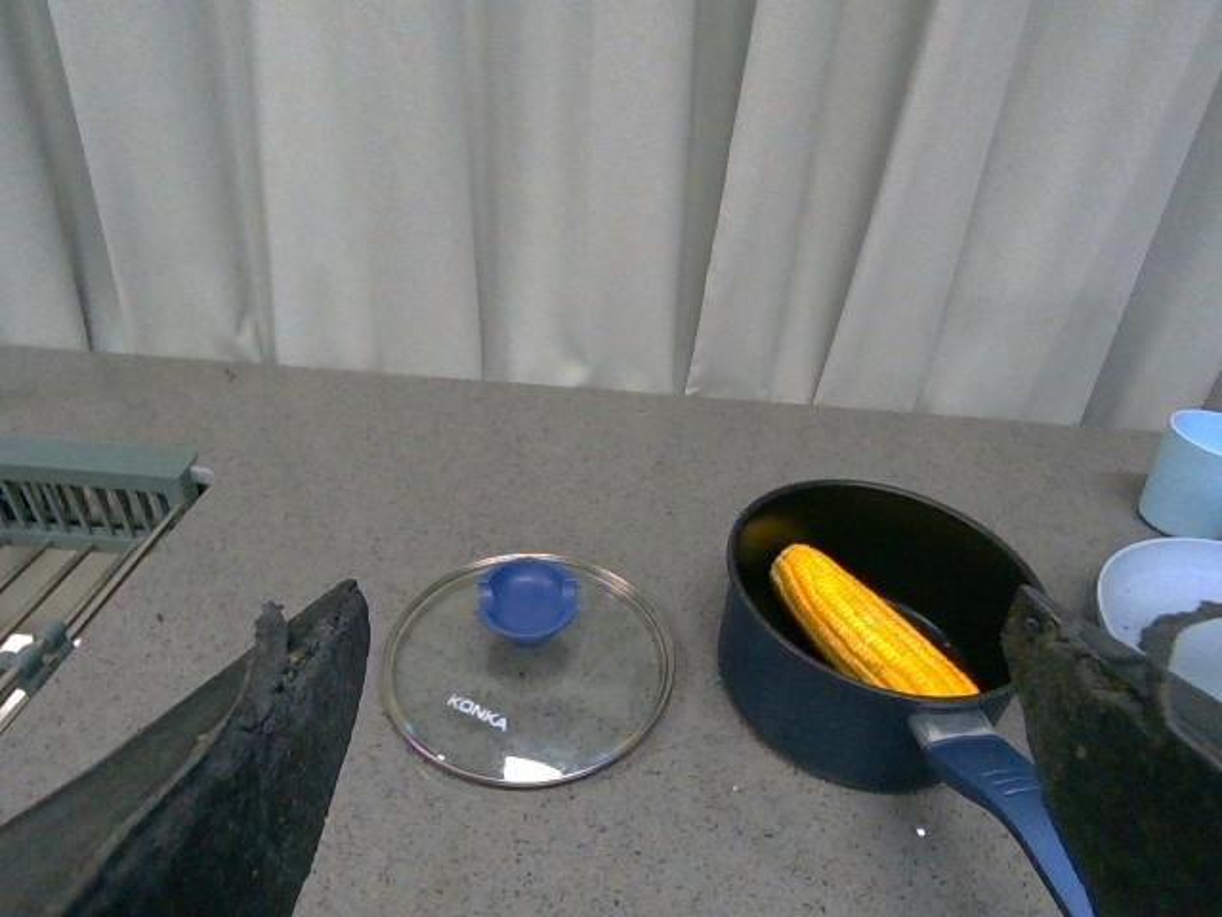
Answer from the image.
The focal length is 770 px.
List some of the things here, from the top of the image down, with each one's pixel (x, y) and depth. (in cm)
light blue cup: [1182, 491]; 58.0 cm
gray dish rack: [77, 518]; 61.9 cm
dark blue pot: [953, 575]; 45.8 cm
white bowl: [1146, 581]; 52.7 cm
yellow corn cob: [863, 637]; 39.6 cm
glass pot lid: [512, 669]; 44.4 cm

